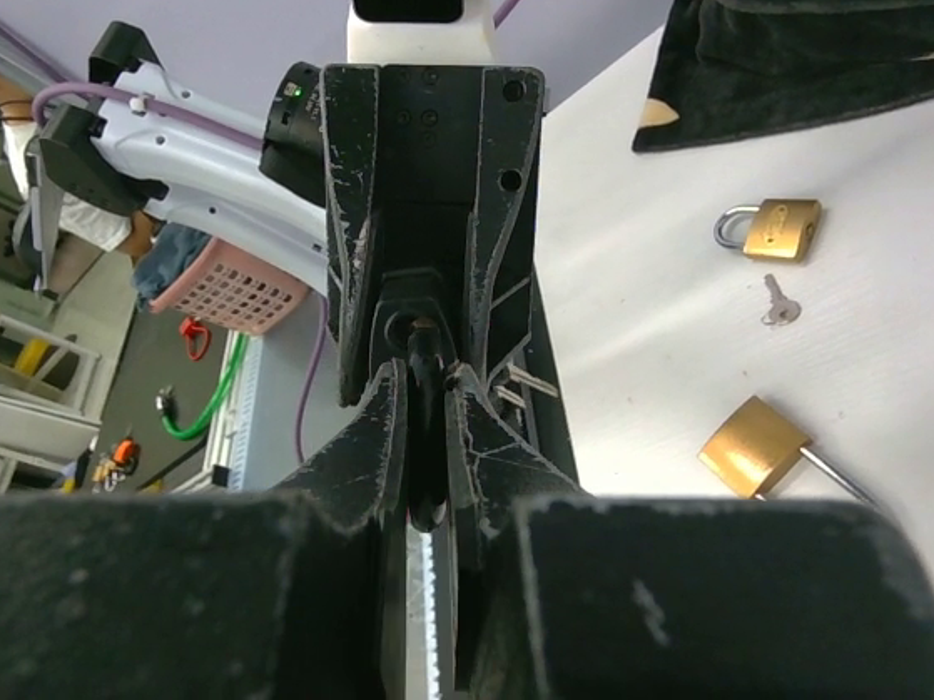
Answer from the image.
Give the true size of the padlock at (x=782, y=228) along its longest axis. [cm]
7.5 cm end to end.

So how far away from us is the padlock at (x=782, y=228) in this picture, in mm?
466 mm.

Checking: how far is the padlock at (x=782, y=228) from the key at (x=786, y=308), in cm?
approx 5.9 cm

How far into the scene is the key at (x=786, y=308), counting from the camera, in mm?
I'd say 454 mm.

